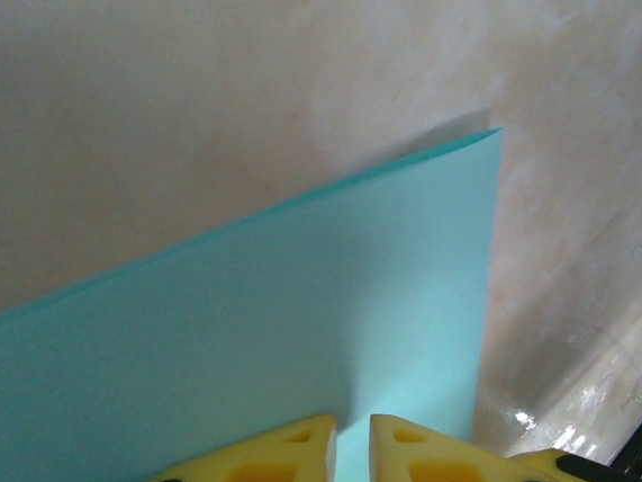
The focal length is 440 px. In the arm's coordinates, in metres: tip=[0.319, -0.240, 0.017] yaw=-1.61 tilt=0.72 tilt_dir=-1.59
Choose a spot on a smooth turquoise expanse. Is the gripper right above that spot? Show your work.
Smooth turquoise expanse: pixel (333, 315)
Where the gripper would land: (342, 427)
Offset right in the image ≈ -0.002 m
Offset up in the image ≈ 0.029 m
Image right, in the arm's axes = (cos(yaw), sin(yaw)) = (cos(-1.61), sin(-1.61)) = (-0.039, -0.999)
Image up, in the arm's axes = (-sin(yaw), cos(yaw)) = (0.999, -0.039)
Move = offset right × image right + offset up × image up = -0.002 × (-0.039, -0.999) + 0.029 × (0.999, -0.039) = (0.029, 0.001) m
Target = tip + move = (0.319, -0.240) + (0.029, 0.001) = (0.348, -0.239) m
Distance to move = √(0.029² + 0.001²) = 0.029 m
Lined up (within 0.02 m)? 0.029 ≥ 0.02, so no
